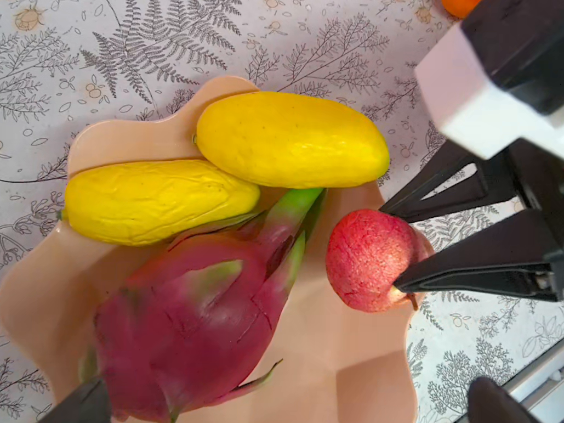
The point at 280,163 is 3.0 inches above the work surface.
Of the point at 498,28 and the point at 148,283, the point at 148,283 is lower.
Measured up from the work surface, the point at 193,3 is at 0.0 inches.
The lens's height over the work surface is 11.4 inches.
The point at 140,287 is 3.2 inches above the work surface.
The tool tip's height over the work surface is 7.4 inches.
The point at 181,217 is 2.2 inches above the work surface.
